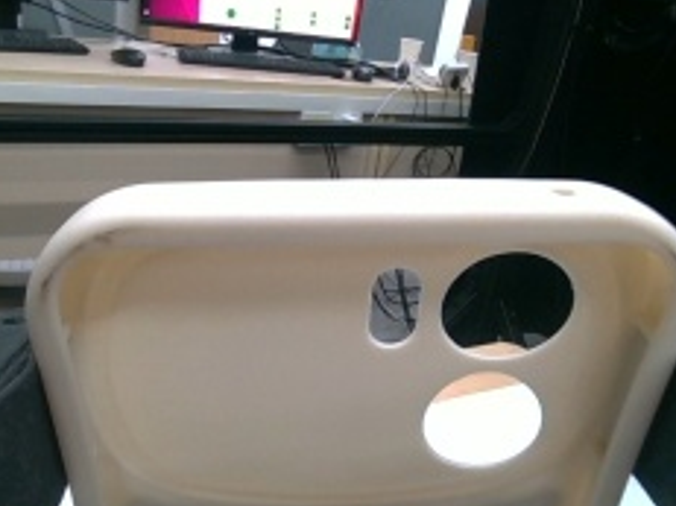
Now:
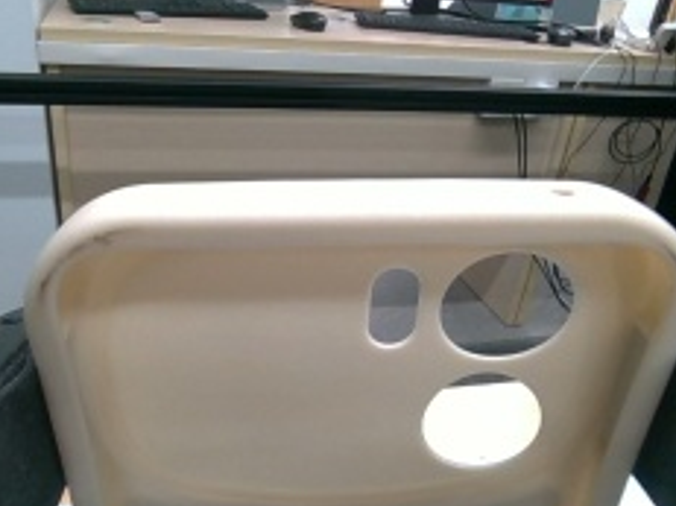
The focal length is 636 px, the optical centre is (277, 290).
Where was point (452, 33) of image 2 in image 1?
[266, 69]
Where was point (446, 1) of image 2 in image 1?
[266, 39]
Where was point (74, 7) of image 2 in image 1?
out of view
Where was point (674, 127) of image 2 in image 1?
[458, 153]
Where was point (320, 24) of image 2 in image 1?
[138, 60]
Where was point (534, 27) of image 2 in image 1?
[342, 64]
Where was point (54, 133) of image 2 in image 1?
out of view
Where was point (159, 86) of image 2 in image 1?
out of view
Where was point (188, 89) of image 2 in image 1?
out of view
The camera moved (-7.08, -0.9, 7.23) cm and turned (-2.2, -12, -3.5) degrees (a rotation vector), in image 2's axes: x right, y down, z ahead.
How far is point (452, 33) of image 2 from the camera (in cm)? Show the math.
Match in image 1: (266, 69)
Lens distortion: small
Without the rotation = (266, 69) rotated by (2.2, 12, 3.5) degrees = (416, 40)
Disparity in x = 416 - 452 = -36 px
Pixels from centre = 416 - 277 = 139 px
Depth = (focal length * move right - pixels from centre * move ahead) / disparity = (636 * (-7.08) - 139 * 7.23) / (-36) = (-4502.88 - 1004.97) / (-36) = -5507.85 / (-36) = 153.0 cm
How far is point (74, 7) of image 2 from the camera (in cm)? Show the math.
Match in image 1: out of view, so can't triangulate
Depth ≈ 135.5 cm
